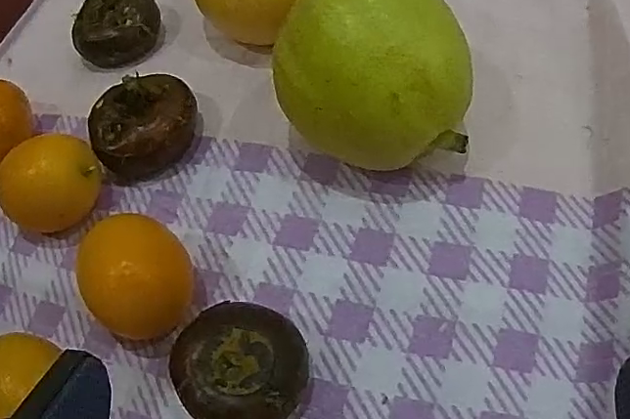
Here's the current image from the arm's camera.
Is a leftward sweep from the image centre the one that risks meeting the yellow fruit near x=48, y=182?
Yes.
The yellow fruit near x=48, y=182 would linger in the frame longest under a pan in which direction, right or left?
Left.
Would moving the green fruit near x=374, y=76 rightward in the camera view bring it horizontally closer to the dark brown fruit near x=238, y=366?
No.
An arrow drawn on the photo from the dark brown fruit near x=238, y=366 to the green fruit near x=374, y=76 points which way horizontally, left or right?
Right.
